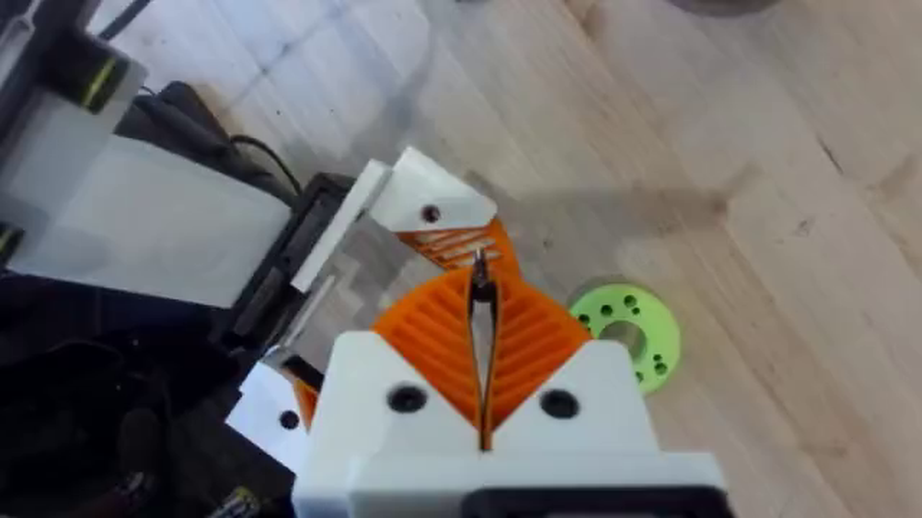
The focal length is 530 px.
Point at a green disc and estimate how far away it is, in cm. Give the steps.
Location: (623, 314)
Opposite edges: (598, 287), (673, 370)
Size in pixels = sqrt((673 - 598)^2 + (370 - 287)^2) = 112 px
Actual size: about 8.7 cm
Distance from the camera = focal length * actual size / size in pixels = 530 * 8.7 / 112 = 41.2 cm
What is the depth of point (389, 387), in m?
0.125
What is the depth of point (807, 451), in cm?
41.8
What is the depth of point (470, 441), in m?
0.110
